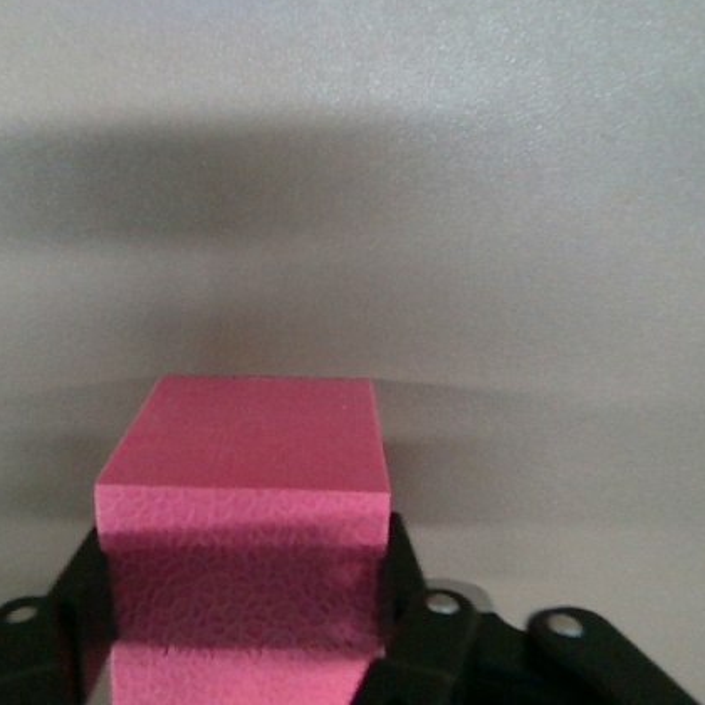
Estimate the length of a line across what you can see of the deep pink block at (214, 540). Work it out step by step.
Actual span: about 6.0 cm
Opposite edges: (101, 540), (385, 540)
Apparent span = 385 - 101 = 284 px
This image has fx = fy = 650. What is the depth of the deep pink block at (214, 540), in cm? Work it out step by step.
Distance from the camera = focal length * actual span / apparent span = 650 * 6.0 / 284 = 13.7 cm
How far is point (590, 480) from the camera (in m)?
0.18
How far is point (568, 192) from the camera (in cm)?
16.5
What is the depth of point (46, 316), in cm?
18.0
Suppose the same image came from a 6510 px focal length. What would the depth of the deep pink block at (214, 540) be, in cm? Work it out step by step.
Distance from the camera = focal length * actual span / apparent span = 6510 * 6.0 / 284 = 137.5 cm
